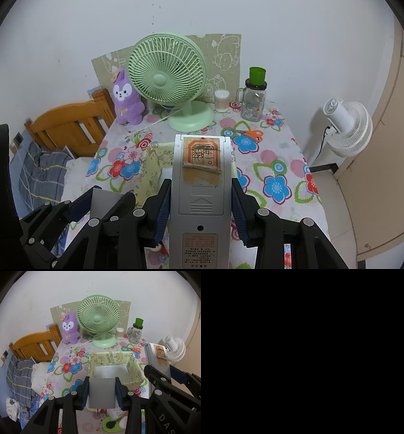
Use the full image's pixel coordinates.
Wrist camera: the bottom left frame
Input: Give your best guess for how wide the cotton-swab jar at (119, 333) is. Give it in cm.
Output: Approximately 6 cm
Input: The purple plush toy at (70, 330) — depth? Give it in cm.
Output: Approximately 46 cm
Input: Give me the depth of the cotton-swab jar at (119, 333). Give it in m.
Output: Approximately 0.52 m
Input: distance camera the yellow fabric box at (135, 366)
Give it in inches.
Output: Approximately 12 in
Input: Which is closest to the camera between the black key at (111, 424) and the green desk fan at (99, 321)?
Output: The black key
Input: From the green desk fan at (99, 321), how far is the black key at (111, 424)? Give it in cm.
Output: Approximately 43 cm
